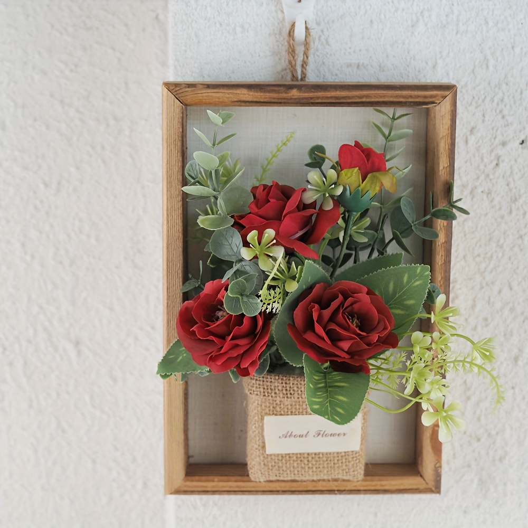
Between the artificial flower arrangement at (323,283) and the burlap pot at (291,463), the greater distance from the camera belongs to the burlap pot.
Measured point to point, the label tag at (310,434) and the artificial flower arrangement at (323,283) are 126 mm apart.
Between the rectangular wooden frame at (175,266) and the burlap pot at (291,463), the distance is 168 mm.
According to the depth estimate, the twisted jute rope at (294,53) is 447 mm from the camera.
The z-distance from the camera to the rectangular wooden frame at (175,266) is 440 mm.
